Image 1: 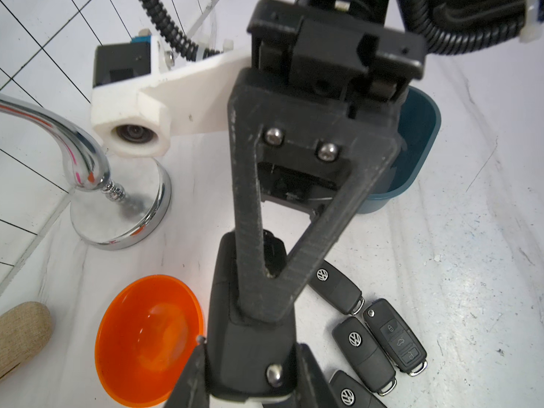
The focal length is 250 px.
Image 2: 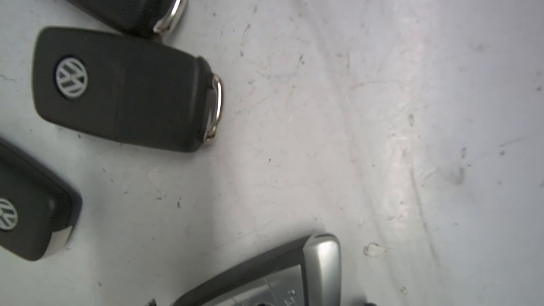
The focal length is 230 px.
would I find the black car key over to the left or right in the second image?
left
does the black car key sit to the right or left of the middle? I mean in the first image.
right
